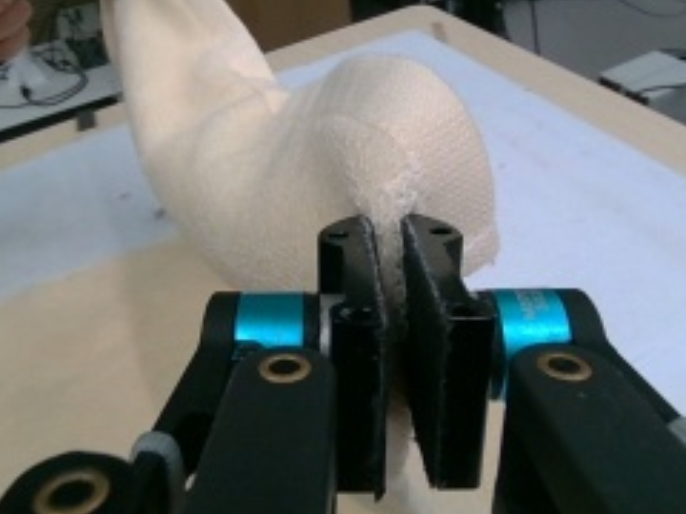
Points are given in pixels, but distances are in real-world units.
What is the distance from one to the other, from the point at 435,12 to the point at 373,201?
69.2 cm

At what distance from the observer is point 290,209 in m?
0.167

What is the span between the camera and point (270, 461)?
5.6cm

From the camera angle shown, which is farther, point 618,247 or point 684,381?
point 618,247

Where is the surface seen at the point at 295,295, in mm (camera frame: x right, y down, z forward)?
(-7, 5, 88)

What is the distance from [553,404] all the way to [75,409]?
34.4 cm

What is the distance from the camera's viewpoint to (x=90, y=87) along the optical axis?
198.9 centimetres

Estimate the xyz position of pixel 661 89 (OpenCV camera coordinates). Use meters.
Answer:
(0.747, -0.394, 1.475)

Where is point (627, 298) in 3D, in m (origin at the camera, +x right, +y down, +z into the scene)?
(0.164, 0.024, 0.366)

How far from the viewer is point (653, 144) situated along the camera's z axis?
48.7 cm

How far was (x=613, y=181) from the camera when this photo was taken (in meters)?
0.449

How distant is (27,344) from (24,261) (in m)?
0.094

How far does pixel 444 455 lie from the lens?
8.5 cm

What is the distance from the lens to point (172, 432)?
7.0cm

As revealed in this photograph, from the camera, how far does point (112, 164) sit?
55.8cm

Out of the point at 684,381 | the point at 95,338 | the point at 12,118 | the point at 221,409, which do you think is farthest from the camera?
the point at 12,118

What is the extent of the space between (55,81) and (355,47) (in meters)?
1.735

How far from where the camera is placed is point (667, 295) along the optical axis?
364 millimetres

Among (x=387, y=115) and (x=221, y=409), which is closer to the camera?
(x=221, y=409)

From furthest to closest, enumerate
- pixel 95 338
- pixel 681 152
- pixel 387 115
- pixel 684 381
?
pixel 681 152
pixel 95 338
pixel 684 381
pixel 387 115

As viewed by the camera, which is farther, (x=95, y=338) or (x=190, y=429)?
(x=95, y=338)

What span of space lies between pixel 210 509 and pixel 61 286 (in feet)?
1.410

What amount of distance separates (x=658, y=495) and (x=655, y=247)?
1.250 feet
